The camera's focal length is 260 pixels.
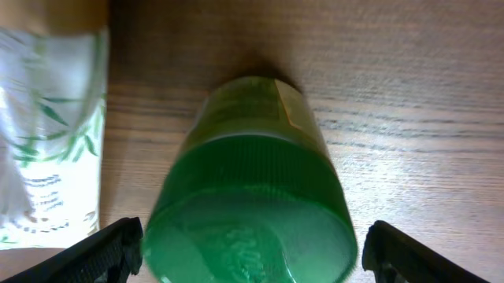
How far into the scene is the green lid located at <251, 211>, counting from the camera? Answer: Approximately 6.5cm.
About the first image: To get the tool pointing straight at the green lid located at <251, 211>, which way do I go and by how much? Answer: 0.1cm right, 2.7cm up.
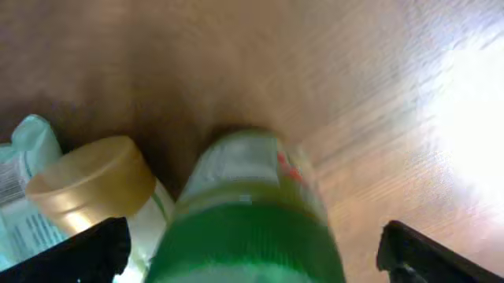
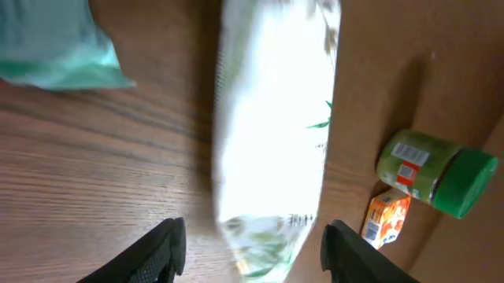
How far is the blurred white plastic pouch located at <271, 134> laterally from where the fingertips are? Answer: 1.2cm right.
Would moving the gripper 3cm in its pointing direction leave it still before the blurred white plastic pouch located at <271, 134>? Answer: Yes.
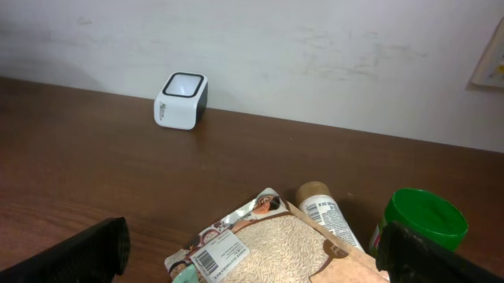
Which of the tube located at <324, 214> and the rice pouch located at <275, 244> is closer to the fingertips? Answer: The rice pouch.
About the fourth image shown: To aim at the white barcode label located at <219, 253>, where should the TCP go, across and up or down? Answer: 3.2cm left, 14.1cm down.
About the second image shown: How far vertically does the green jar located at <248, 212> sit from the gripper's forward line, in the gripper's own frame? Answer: 1.6cm up.
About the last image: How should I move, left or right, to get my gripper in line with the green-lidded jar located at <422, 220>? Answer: Right.
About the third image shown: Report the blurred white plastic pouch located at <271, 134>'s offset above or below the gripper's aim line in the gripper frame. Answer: 1.5cm up.
